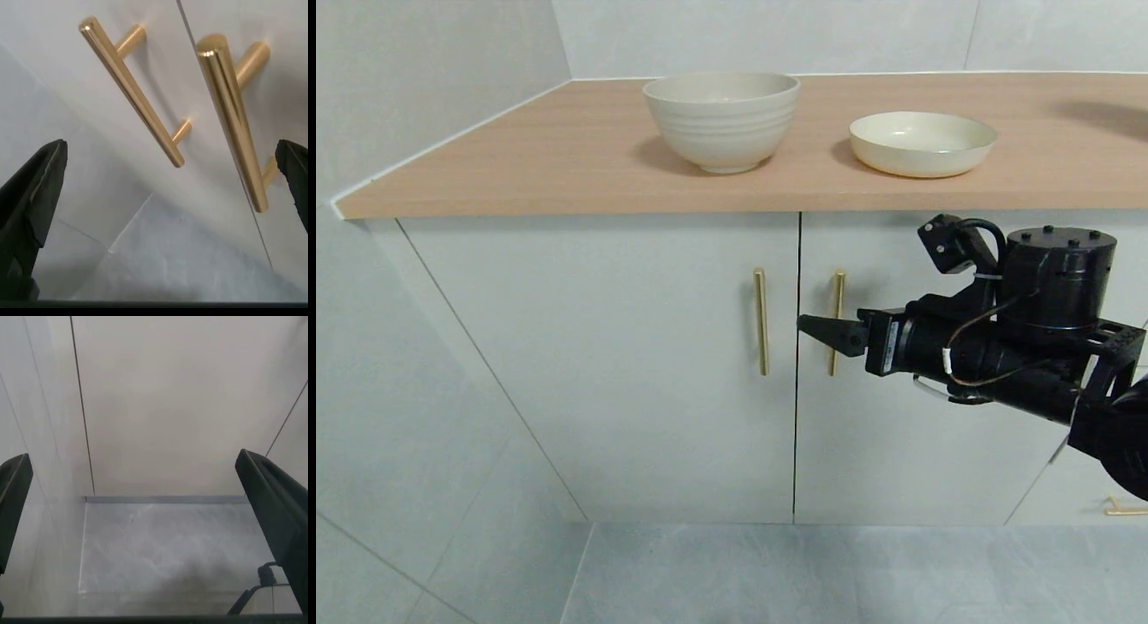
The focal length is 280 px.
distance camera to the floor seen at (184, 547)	75.1 centimeters.
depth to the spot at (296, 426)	58.9 centimeters.
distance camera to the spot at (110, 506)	80.0 centimeters.
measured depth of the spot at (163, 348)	41.7 centimeters.
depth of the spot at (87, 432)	52.4 centimeters.
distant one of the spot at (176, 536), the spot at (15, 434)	The spot at (176, 536).
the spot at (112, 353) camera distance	41.0 centimeters.
